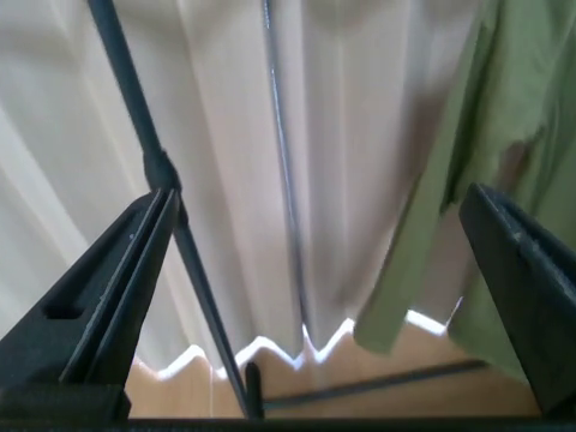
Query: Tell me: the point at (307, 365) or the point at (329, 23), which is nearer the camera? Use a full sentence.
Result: Out of the point at (307, 365) and the point at (329, 23), closest to the camera is the point at (329, 23).
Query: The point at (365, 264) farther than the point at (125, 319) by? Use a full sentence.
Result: The point at (365, 264) is more remote from the camera than the point at (125, 319) by 828mm.
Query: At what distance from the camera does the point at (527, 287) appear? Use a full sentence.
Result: Along the camera's viewing axis, the point at (527, 287) is 123mm out.
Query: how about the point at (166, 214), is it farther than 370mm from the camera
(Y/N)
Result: N.
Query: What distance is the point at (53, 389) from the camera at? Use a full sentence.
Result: The z-distance from the camera to the point at (53, 389) is 91mm.
